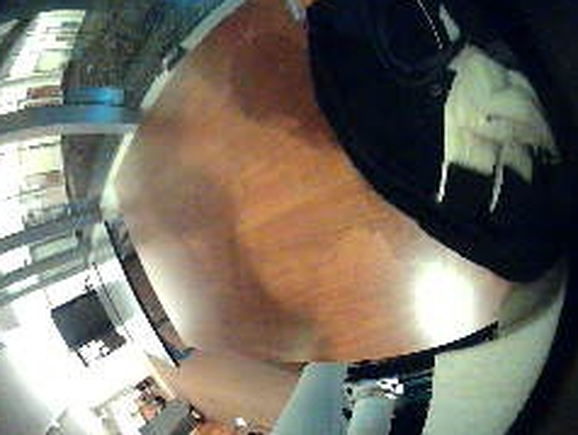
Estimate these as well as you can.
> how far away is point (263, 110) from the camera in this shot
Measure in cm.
22.1 centimetres.
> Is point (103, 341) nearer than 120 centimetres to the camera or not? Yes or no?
No.
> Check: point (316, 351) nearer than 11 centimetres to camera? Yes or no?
No.
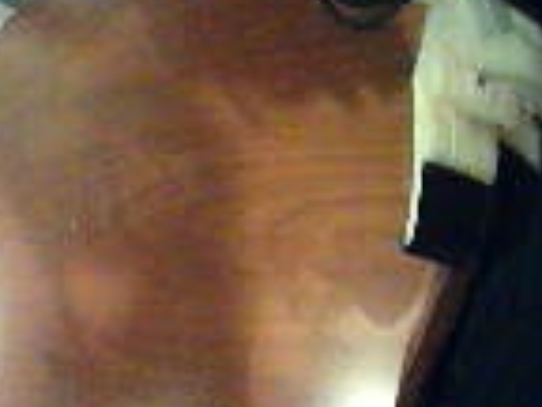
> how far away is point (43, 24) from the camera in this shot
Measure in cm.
19.2 centimetres.
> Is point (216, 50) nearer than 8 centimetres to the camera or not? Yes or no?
No.
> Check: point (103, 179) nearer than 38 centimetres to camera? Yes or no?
Yes.
